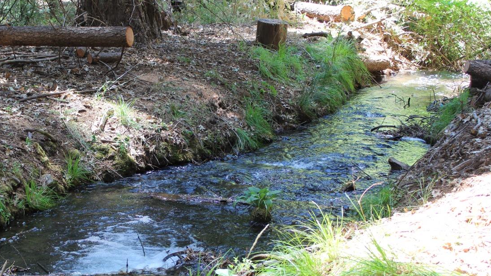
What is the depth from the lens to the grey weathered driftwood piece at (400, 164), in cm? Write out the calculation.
Edges: (388, 160), (408, 170)
True size parallel to the image plane ≈ 29.8 cm
Apparent size = √((408 - 388)² + (170 - 160)²) = 22 px
Focal length ≈ 500 px
Distance = focal length · true size / apparent size = 500 · 29.8 / 22 = 677.3 cm
